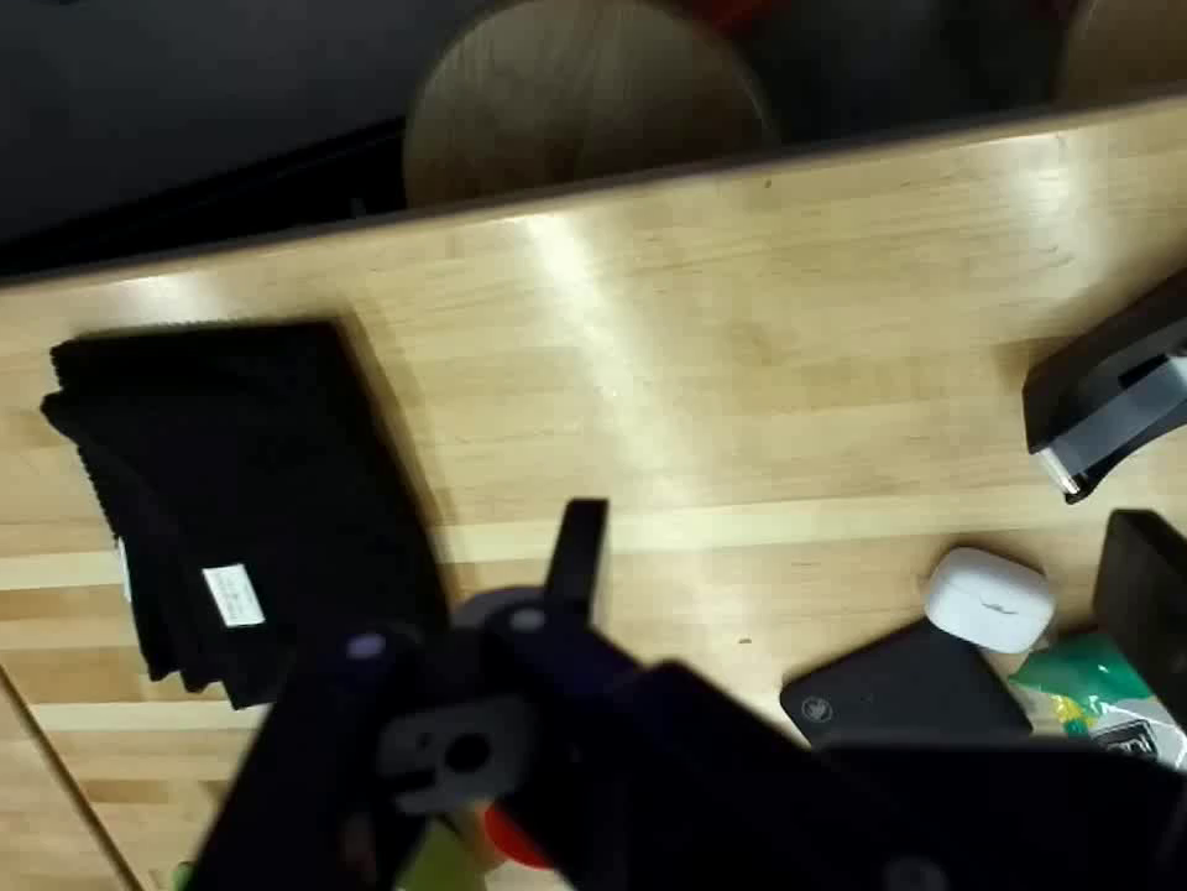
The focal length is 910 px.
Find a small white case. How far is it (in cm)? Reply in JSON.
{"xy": [989, 599], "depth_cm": 47.0}
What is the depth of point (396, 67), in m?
1.340
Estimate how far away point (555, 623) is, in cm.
11.5
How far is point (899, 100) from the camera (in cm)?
122.0
